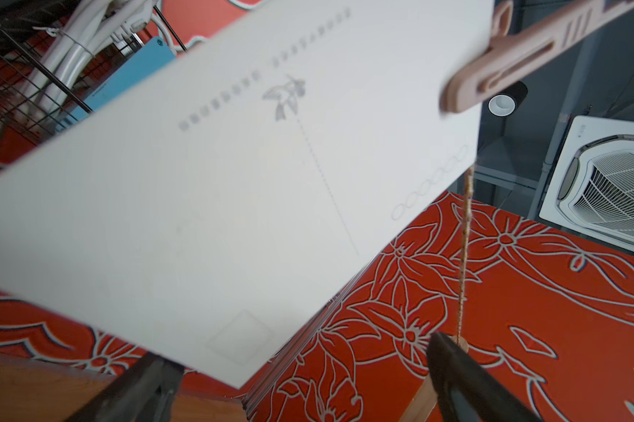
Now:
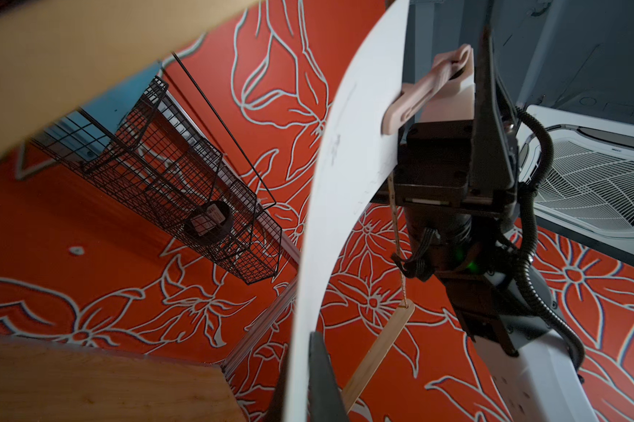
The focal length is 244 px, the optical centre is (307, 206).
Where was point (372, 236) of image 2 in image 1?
[405, 259]
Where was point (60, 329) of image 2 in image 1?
[79, 353]
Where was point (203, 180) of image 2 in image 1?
hidden
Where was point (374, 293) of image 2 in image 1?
[411, 325]
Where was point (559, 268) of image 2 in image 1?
out of view
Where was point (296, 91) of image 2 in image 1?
hidden
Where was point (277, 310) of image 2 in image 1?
[303, 341]
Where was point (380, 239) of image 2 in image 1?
[415, 264]
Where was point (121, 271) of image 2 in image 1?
hidden
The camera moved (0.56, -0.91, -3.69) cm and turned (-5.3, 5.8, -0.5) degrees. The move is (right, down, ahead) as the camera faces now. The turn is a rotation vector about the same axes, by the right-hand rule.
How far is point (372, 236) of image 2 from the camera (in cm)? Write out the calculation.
In image 1: (405, 259)
Lens distortion: small
With the camera's turn undone = (405, 259) rotated by (5.3, -5.8, 0.5) degrees = (376, 235)
Parallax in x = 376 − 372 = 4 px, too small to triangulate
Depth ≈ 88.4 cm
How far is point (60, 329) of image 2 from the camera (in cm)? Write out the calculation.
In image 1: (79, 353)
Lens distortion: small, but non-square pixels can throw off triangulation
Depth ≈ 42.3 cm
